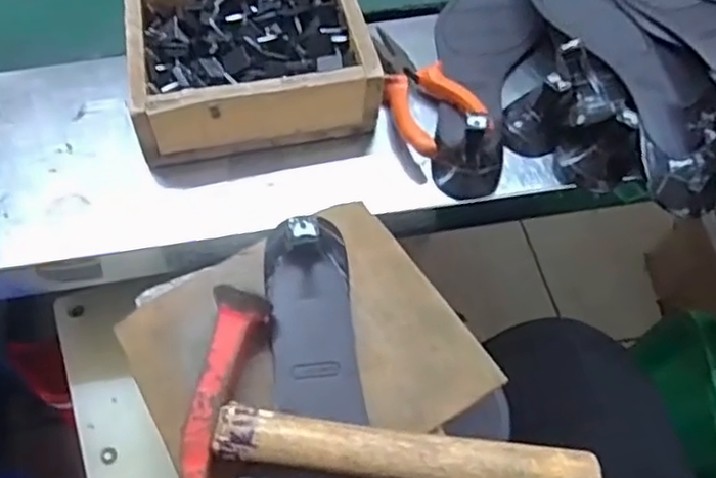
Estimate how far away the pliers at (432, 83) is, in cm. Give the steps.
Edge pixels: (374, 27), (489, 130)
Physical span across the line of sight ≈ 12.3 cm
Span in pixels = √((489 − 374)² + (130 − 27)²) = 154 px
Focal length ≈ 660 px
Depth = focal length × physical span / span in pixels = 660 × 12.3 / 154 = 52.7 cm
